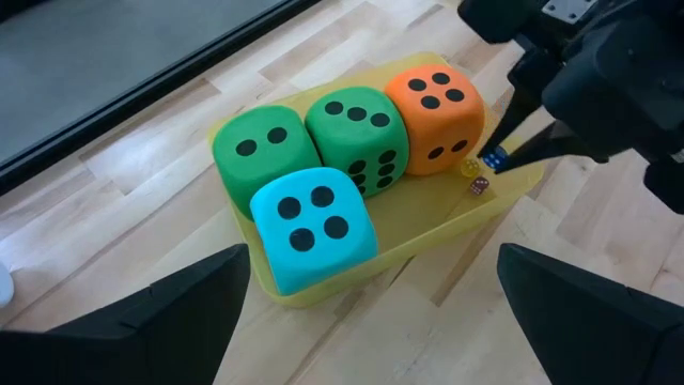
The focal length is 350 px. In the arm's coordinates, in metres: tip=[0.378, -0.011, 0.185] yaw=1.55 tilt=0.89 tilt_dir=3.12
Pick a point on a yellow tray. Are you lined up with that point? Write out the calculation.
Yellow tray: pixel (320, 280)
Where the gripper would land if lowered straight down: (357, 346)
Offset right in the picture ≈ -0.027 m
Offset up in the picture ≈ 0.032 m
Picture right, in the arm's axes = (cos(yaw), sin(yaw)) = (cos(1.55), sin(1.55)) = (0.021, 1.000)
Picture up, in the arm's axes = (-sin(yaw), cos(yaw)) = (-1.000, 0.021)
Move = offset right · picture right + offset up · picture up = -0.027 · (0.021, 1.000) + 0.032 · (-1.000, 0.021) = (-0.033, -0.026) m
Target = tip + move = (0.378, -0.011) + (-0.033, -0.026) = (0.345, -0.037) m
Distance to move = √((-0.033)² + (-0.026)²) = 0.042 m
Lined up (within 0.02 m)? 0.042 ≥ 0.02, so no
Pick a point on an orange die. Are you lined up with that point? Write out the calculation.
Orange die: pixel (434, 118)
Where the gripper would land if lowered straight down: (357, 346)
Offset right in the picture ≈ 0.068 m
Offset up in the picture ≈ 0.174 m
Picture right, in the arm's axes = (cos(yaw), sin(yaw)) = (cos(1.55), sin(1.55)) = (0.021, 1.000)
Picture up, in the arm's axes = (-sin(yaw), cos(yaw)) = (-1.000, 0.021)
Move = offset right · picture right + offset up · picture up = 0.068 · (0.021, 1.000) + 0.174 · (-1.000, 0.021) = (-0.173, 0.072) m
Target = tip + move = (0.378, -0.011) + (-0.173, 0.072) = (0.205, 0.061) m
Distance to move = √((-0.173)² + 0.072²) = 0.187 m
Lined up (within 0.02 m)? 0.187 ≥ 0.02, so no
